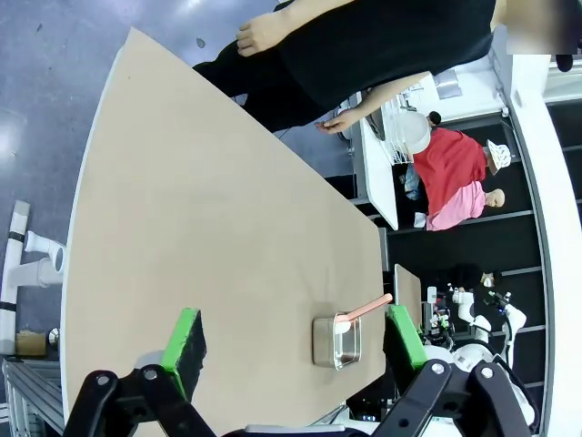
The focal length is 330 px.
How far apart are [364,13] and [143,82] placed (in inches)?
21.20

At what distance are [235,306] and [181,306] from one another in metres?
0.107

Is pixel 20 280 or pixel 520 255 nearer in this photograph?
pixel 20 280

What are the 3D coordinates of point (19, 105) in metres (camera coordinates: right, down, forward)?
(-0.972, -0.423, 0.840)

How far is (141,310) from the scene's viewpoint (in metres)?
0.335

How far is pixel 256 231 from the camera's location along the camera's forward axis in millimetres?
556

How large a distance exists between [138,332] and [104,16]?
1.547 m

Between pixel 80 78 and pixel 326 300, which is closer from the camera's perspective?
pixel 326 300

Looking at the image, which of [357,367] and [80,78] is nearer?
[357,367]

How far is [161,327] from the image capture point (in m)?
0.354

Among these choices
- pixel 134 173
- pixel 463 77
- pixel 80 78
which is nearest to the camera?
pixel 134 173

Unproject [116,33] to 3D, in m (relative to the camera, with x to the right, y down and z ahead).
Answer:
(-0.824, -0.901, 1.232)

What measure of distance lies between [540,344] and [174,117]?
450.1 cm

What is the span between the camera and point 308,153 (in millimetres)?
2892

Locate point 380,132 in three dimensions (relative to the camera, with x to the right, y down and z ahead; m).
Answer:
(0.469, -0.474, 1.638)

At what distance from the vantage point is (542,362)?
300.7 centimetres

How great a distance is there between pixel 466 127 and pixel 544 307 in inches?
98.29

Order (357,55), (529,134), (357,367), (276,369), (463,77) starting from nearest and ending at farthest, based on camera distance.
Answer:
(276,369)
(357,55)
(357,367)
(529,134)
(463,77)

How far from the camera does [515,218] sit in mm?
3367

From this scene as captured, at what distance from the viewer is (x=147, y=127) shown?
0.380m

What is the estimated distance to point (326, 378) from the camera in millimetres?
702

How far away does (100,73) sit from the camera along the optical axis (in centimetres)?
116.2

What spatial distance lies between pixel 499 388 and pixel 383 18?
2.535 ft
